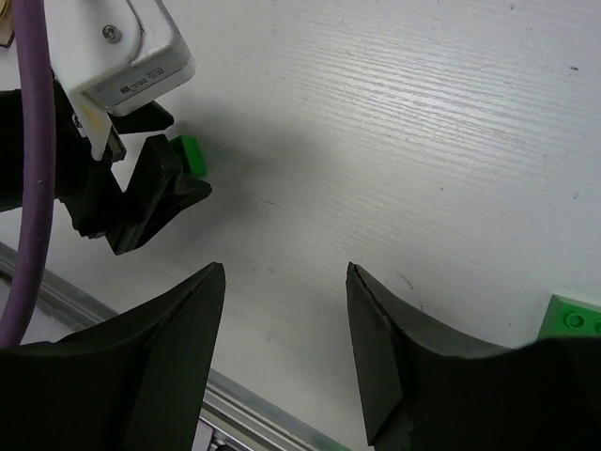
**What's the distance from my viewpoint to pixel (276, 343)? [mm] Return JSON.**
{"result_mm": 295}

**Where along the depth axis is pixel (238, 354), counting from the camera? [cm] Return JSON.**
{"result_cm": 30.9}

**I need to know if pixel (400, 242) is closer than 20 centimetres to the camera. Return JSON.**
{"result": false}

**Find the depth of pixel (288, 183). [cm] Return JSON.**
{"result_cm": 27.8}

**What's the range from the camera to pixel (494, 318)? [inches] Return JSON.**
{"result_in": 9.4}

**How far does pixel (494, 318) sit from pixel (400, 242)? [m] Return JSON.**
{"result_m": 0.077}

